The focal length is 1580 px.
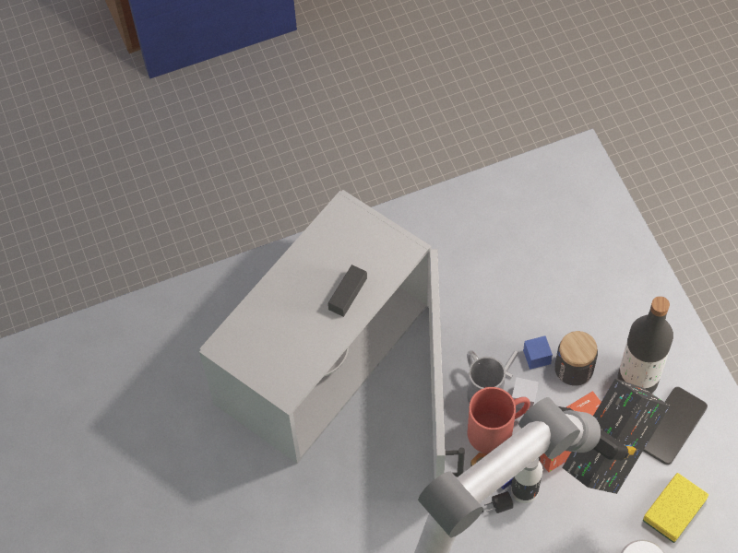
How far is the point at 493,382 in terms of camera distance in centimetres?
291.2

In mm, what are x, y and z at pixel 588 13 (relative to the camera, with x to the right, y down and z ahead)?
(568, -683, 4095)

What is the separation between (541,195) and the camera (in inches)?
122.28

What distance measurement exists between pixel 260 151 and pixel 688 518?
63.11 inches

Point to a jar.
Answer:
[576,358]

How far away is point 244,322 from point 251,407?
154 millimetres

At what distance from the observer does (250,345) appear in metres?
2.719

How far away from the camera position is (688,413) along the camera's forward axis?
287.1 cm

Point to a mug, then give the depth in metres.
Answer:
(493, 417), 2.881 metres

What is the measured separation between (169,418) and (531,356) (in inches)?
26.59

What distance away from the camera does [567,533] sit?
109.38 inches

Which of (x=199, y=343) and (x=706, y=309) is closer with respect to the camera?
(x=199, y=343)

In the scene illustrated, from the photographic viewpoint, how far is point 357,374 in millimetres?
2922

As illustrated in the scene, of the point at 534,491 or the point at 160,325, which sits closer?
the point at 534,491

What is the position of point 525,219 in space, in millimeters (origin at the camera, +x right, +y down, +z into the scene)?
(305, -111, 3081)

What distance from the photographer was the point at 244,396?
2743 mm

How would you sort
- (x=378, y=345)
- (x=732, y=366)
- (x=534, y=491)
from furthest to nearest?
(x=732, y=366), (x=378, y=345), (x=534, y=491)

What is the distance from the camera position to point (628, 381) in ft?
9.377

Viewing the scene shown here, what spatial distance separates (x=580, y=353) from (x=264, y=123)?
1394mm
